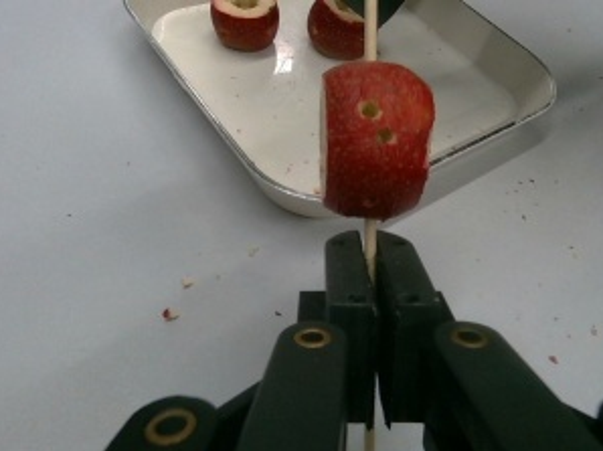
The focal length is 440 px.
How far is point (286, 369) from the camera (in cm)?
6.2
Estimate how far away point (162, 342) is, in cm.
12.1
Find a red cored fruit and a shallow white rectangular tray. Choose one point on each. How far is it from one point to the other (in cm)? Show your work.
Red cored fruit: pixel (377, 108), depth ≈ 6.8 cm
Shallow white rectangular tray: pixel (251, 89), depth ≈ 18.0 cm
Gap across the image ≈ 5.5 cm
Depth gap = 18.0 - 6.8 = 11.2 cm
Total distance = √(gap across the image² + depth gap²) = √(5.5² + 11.2²) = 12.5 cm
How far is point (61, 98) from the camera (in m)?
0.166
